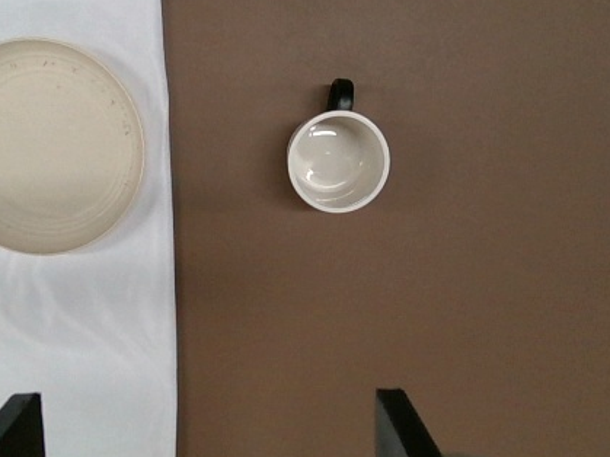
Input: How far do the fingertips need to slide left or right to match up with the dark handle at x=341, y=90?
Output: Right 108 mm.
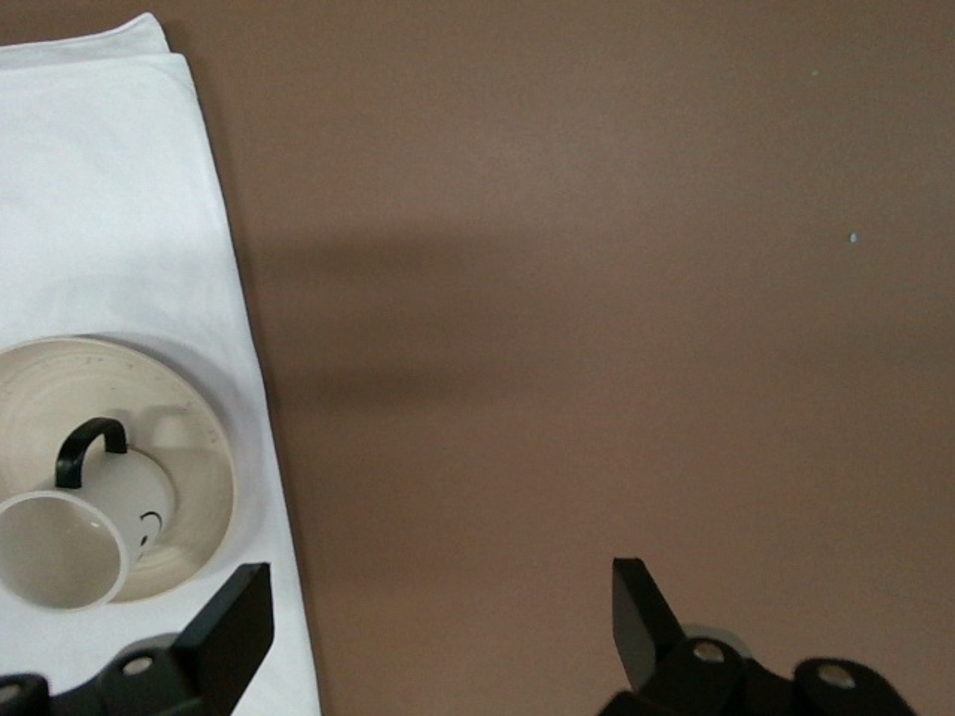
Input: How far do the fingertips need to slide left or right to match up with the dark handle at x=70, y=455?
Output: Left 266 mm.
